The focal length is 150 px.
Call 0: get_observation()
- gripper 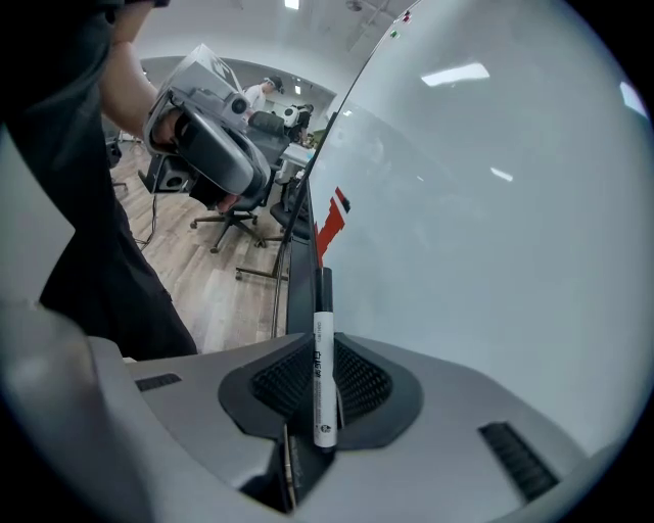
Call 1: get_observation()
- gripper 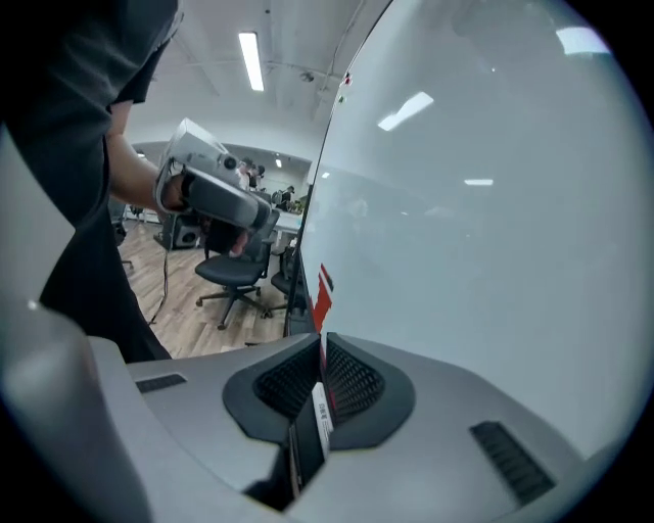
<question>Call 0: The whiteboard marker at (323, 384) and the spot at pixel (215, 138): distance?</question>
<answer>That's roughly 19.2 cm.</answer>
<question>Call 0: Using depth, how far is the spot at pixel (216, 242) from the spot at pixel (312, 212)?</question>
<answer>Roughly 108.2 cm in a straight line.</answer>
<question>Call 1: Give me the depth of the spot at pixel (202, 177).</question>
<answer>Estimated at 10.0 cm.</answer>
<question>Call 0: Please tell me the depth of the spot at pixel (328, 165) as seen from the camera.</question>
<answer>It's about 39.4 cm away.</answer>
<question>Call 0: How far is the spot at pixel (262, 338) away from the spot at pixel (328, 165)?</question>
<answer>~92.5 cm</answer>
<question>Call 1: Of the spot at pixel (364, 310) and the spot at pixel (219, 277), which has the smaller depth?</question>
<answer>Closer: the spot at pixel (364, 310)</answer>
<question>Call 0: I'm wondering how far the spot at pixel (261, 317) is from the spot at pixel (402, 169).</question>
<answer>Just about 102.7 cm.</answer>
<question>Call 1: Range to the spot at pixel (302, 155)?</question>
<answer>The camera is 307.9 cm from the spot at pixel (302, 155).</answer>
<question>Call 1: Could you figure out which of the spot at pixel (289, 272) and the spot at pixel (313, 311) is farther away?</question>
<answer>The spot at pixel (289, 272), it's more distant.</answer>
